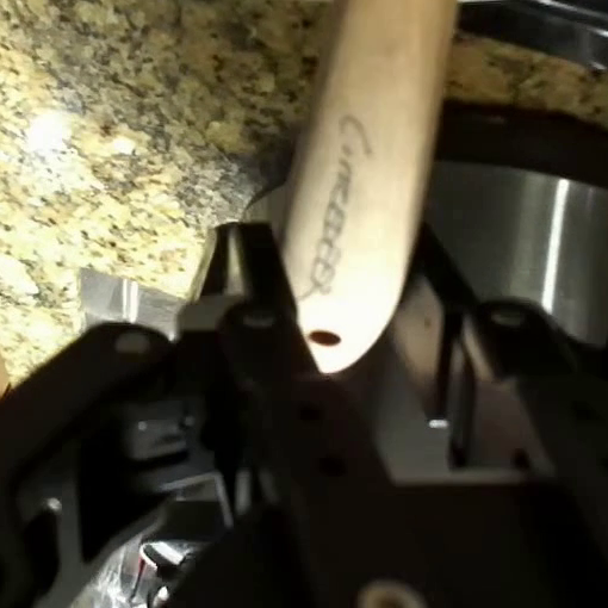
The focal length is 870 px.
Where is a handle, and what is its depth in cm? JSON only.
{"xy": [359, 180], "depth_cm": 15.1}
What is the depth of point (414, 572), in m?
0.072
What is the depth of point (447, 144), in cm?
33.3
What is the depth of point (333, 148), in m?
0.152
